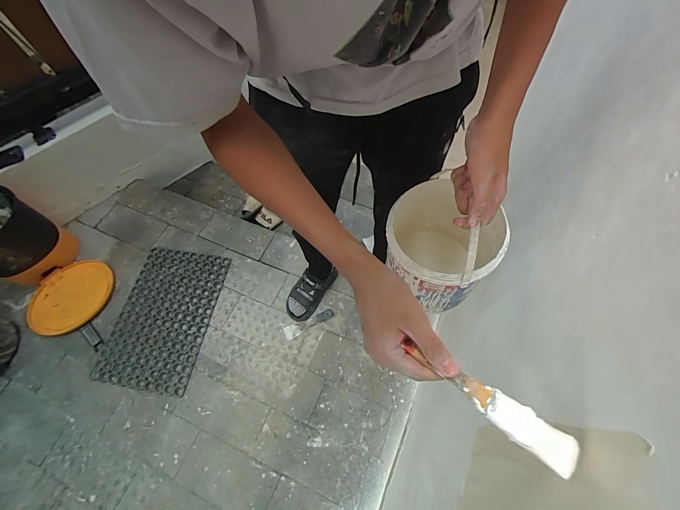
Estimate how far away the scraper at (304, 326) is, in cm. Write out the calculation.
Endpoints: (284, 334), (334, 313)
Physical span ≈ 20.4 cm
Span in the image = √((334 - 284)² + (334 - 313)²) = 54 px
Focal length ≈ 310 px
Depth = focal length · physical span / span in the image = 310 · 20.4 / 54 = 117.1 cm
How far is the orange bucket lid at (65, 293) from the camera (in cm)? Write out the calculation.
Endpoints: (26, 323), (113, 271)
Physical span ≈ 40.2 cm
Span in the image = √((113 - 26)² + (323 - 271)²) = 101 px
Depth = focal length · physical span / span in the image = 310 · 40.2 / 101 = 123.4 cm
